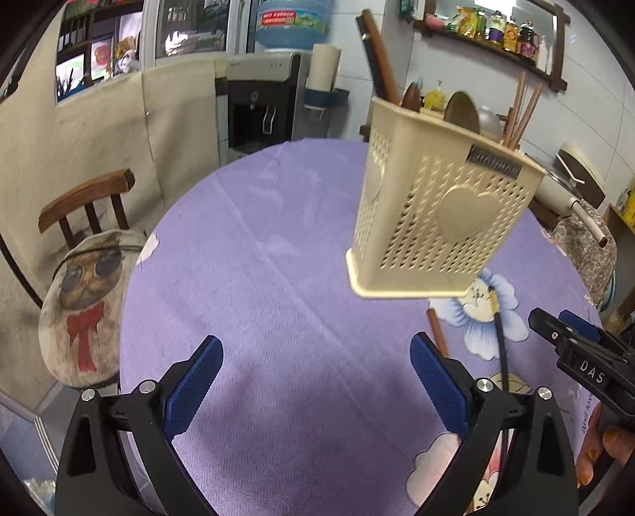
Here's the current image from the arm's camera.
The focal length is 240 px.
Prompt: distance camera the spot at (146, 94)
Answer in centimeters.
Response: 48.4 cm.

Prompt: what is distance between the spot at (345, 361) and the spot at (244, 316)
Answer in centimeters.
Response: Estimated: 8.5 cm.

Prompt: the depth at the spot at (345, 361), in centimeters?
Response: Maybe 16.8 cm.

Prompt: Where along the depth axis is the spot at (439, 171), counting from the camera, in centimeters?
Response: About 12.4 cm from the camera.

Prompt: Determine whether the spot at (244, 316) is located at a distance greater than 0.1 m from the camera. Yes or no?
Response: yes

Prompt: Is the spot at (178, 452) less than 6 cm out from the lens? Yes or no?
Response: no

